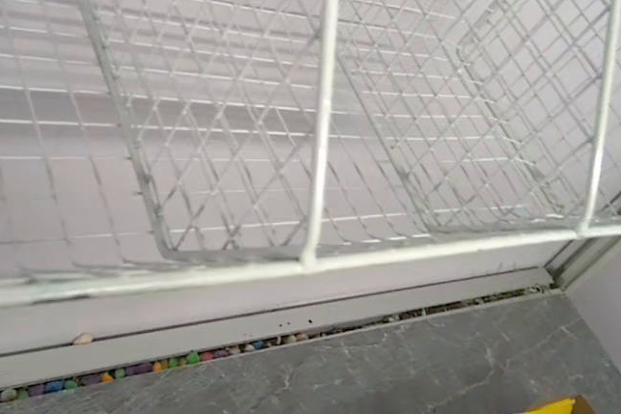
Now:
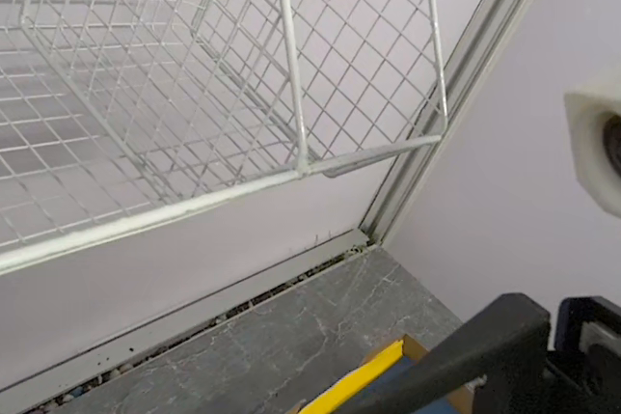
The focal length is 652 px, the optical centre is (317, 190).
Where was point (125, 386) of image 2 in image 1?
[300, 354]
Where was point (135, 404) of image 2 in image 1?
[306, 375]
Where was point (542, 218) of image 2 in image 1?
out of view
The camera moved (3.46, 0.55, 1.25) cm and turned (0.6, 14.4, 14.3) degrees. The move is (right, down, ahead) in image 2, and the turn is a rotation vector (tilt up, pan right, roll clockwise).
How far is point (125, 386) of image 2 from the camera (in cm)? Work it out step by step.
Match in image 1: (300, 354)
Lens distortion: small, but non-square pixels can throw off triangulation
Estimated depth ~ 48.4 cm
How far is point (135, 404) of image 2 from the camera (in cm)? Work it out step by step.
Match in image 1: (306, 375)
Lens distortion: small, but non-square pixels can throw off triangulation
Estimated depth ~ 47.7 cm
